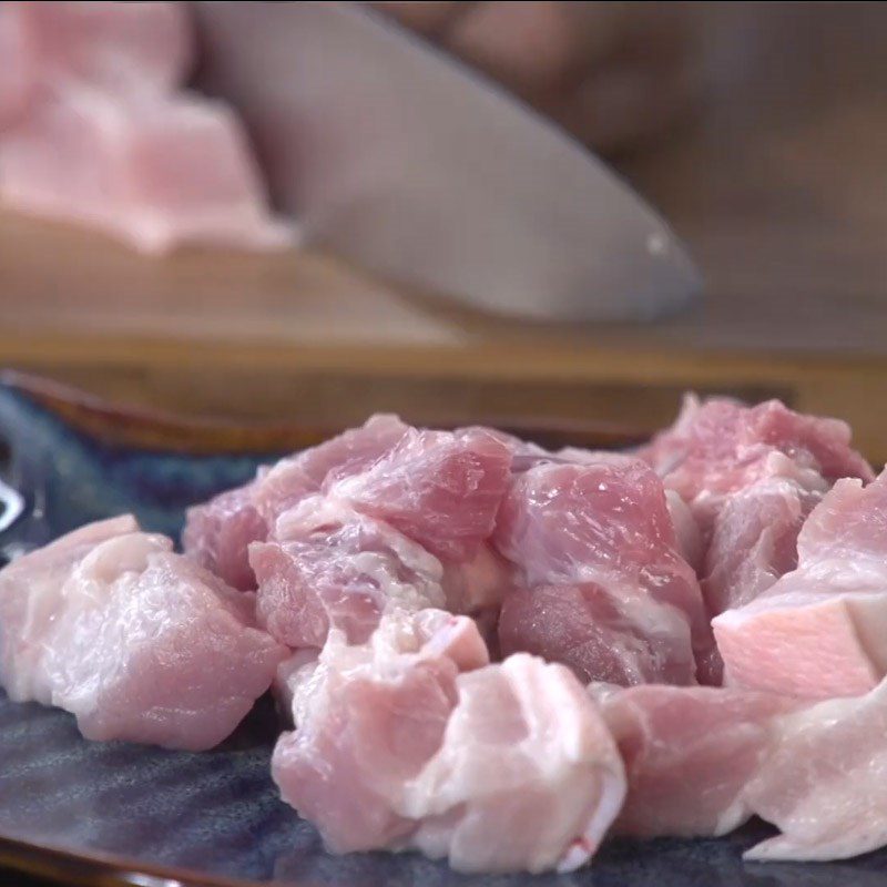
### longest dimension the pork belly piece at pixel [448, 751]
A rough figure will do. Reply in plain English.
At full length, the pork belly piece at pixel [448, 751] measures close to 50 millimeters.

